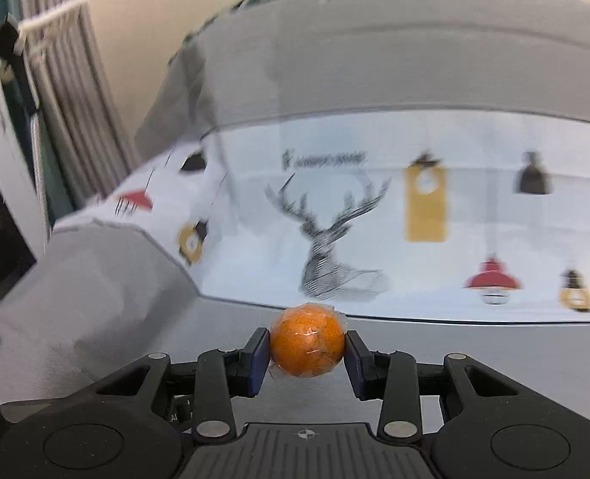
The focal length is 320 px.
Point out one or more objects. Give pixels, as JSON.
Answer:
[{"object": "film-wrapped orange", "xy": [307, 340]}]

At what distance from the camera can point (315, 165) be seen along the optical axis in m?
0.48

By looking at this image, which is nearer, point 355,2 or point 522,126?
point 522,126

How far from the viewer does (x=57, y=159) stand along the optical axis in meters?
0.63

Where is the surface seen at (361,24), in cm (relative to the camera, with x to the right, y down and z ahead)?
(9.5, -32.5, 39.0)

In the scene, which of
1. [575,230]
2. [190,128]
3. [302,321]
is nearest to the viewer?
[302,321]

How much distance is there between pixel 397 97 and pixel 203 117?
1.088 feet

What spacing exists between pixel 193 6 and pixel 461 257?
0.77m

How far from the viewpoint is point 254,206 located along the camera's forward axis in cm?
53.0

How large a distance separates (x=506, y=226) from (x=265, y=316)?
14.31 inches

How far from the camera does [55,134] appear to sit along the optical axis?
59.6cm

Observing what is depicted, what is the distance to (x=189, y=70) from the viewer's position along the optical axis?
1.757 feet

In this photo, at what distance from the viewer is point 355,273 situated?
444 millimetres

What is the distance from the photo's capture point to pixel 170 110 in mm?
609

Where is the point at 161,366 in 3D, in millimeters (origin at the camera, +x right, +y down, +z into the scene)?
(-40, 36, 82)

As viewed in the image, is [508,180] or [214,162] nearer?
[508,180]

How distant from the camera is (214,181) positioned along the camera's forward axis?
52.5 cm

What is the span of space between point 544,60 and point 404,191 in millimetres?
319
